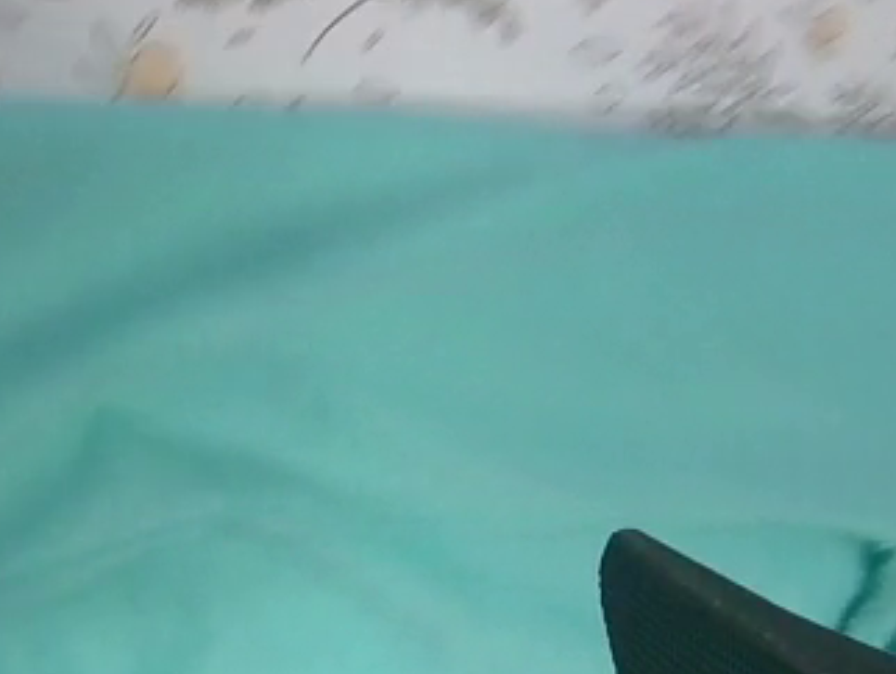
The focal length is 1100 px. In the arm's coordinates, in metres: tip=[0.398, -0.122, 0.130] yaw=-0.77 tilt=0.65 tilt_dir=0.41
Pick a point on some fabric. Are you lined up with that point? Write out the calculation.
Fabric: pixel (290, 405)
Going straight down, the gripper lands at: (153, 362)
Error right in the picture ≈ 0.033 m
Error up in the picture ≈ -0.013 m
Picture right, in the arm's axes = (cos(yaw), sin(yaw)) = (cos(-0.77), sin(-0.77)) = (0.718, -0.696)
Picture up, in the arm's axes = (-sin(yaw), cos(yaw)) = (0.696, 0.718)
Move = error right × picture right + error up × picture up = 0.033 × (0.718, -0.696) + (-0.013) × (0.696, 0.718) = (0.015, -0.032) m
Target = tip + move = (0.398, -0.122) + (0.015, -0.032) = (0.413, -0.154) m
Distance to move = √(0.015² + (-0.032)²) = 0.035 m
Lined up (within 0.02 m)? 0.035 ≥ 0.02, so no
